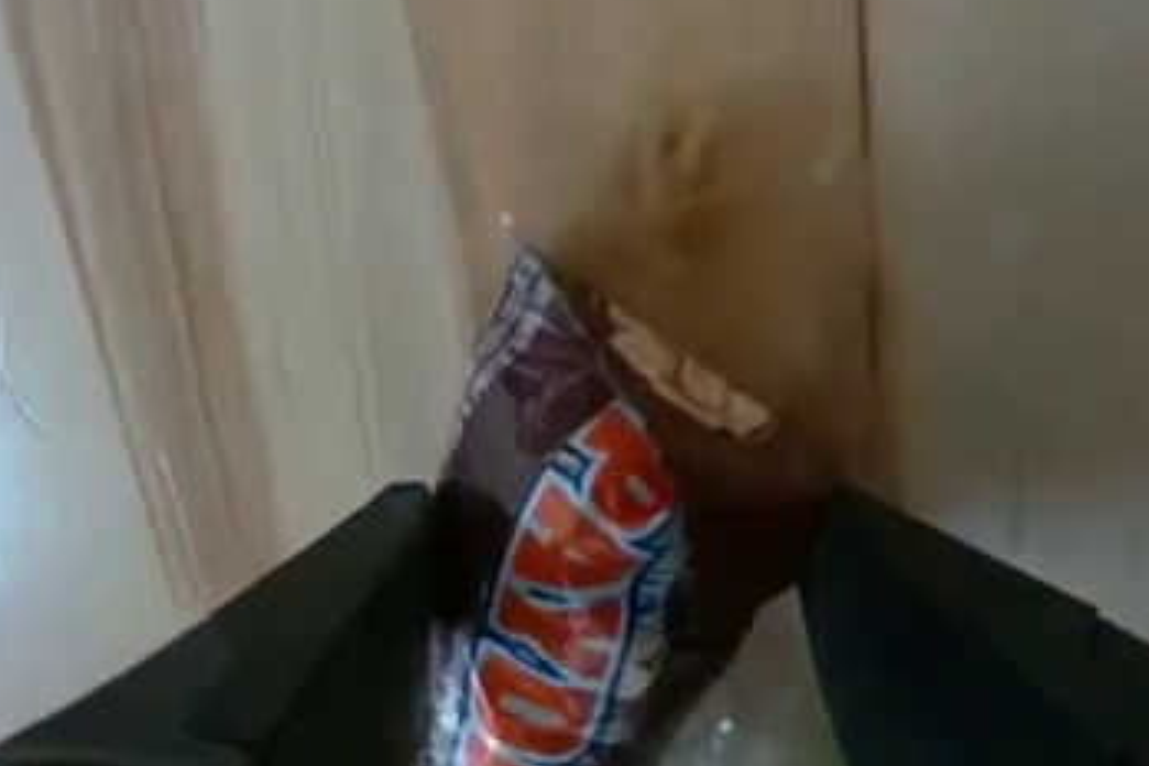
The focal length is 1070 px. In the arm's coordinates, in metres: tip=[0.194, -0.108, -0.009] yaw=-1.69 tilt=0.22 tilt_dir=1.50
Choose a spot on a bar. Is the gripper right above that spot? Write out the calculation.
Bar: at (566, 625)
Where the gripper would land: (623, 526)
Gap right in the picture: about -0.004 m
Gap up in the picture: about -0.001 m
Picture right, in the arm's axes = (cos(yaw), sin(yaw)) = (cos(-1.69), sin(-1.69)) = (-0.119, -0.993)
Picture up, in the arm's axes = (-sin(yaw), cos(yaw)) = (0.993, -0.119)
Move = gap right * picture right + gap up * picture up = -0.004 * (-0.119, -0.993) + (-0.001) * (0.993, -0.119) = (-0.001, 0.004) m
Goal = tip + move = (0.194, -0.108) + (-0.001, 0.004) = (0.193, -0.104) m
Distance to move = sqrt((-0.001)^2 + 0.004^2) = 0.004 m
Lined up (within 0.02 m)? 0.004 < 0.02, so yes
